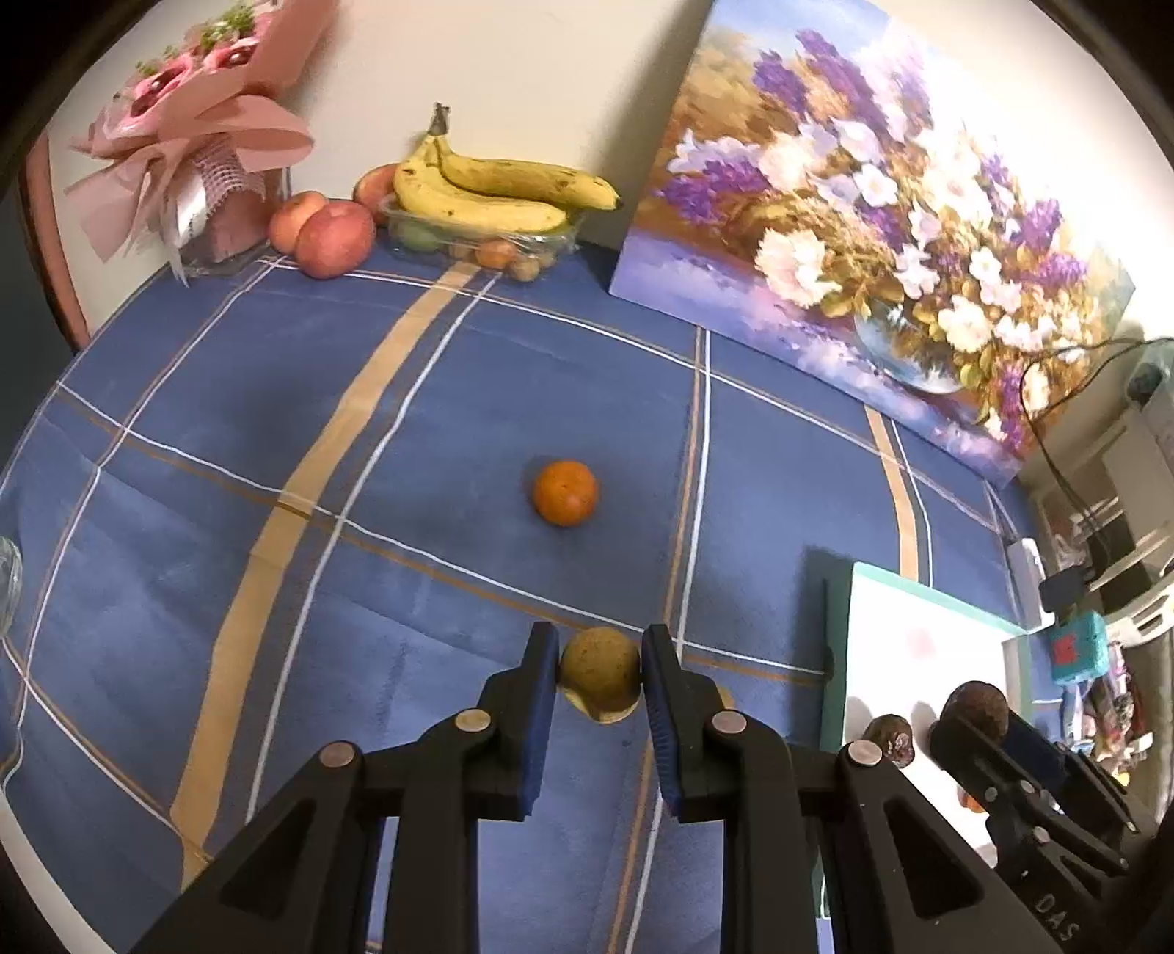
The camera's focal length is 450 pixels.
[request] Reading the photo row by row from the bottom, which of the flower painting or the small orange @ 564,494 would you reach first?
[reply] The small orange.
[request] Measured horizontally, which is nearer the right border of the photo: the flower painting or the small orange @ 564,494?
[reply] The flower painting.
[request] Would moving the small orange @ 564,494 rightward in the camera view bring it horizontally closer to the flower painting?
[reply] Yes.
[request] If the photo were read like a map with north at the top, which of the flower painting or the small orange @ 564,494 would be further south?
[reply] The small orange.
